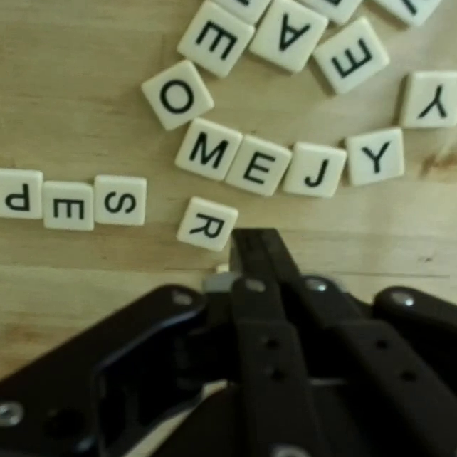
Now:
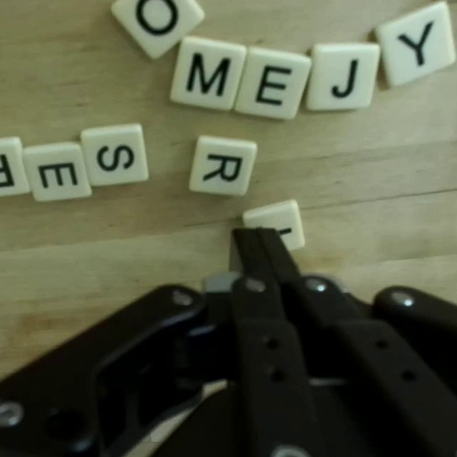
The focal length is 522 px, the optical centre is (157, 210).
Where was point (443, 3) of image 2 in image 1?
[399, 129]
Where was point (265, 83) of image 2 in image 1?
[252, 165]
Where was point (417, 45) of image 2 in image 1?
[375, 157]
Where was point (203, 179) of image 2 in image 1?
[189, 232]
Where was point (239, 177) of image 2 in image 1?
[219, 236]
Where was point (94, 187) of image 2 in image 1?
[96, 224]
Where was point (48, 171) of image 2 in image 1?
[61, 204]
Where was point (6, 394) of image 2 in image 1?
on the gripper
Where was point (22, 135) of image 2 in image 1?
[45, 171]
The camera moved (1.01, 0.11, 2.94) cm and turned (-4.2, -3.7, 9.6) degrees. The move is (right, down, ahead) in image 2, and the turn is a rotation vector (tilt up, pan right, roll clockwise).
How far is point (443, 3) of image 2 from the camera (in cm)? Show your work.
Same point in image 1: (399, 129)
Lens distortion: small
With the camera's turn undone = (399, 129) rotated by (4.2, 3.7, -9.6) degrees = (425, 42)
Disparity in y = 42 − 3 = 39 px
Pixels from centre = 42 − 210 = -168 px
Depth = (focal length × move down − pixels from centre × move ahead) / disparity = (522 × 0.11 − (-168) × 2.94) / 39 = (57.42 − (-493.92)) / 39 = 551.34 / 39 = 14.1 cm
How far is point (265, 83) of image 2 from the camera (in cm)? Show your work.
Same point in image 1: (252, 165)
Lens distortion: small
With the camera's turn undone = (252, 165) rotated by (4.2, 3.7, -9.6) degrees = (276, 107)
Disparity in y = 107 − 83 = 24 px
Pixels from centre = 107 − 210 = -103 px
Depth = (focal length × move down − pixels from centre × move ahead) / disparity = (522 × 0.11 − (-103) × 2.94) / 24 = (57.42 − (-302.82)) / 24 = 360.24 / 24 = 15.0 cm
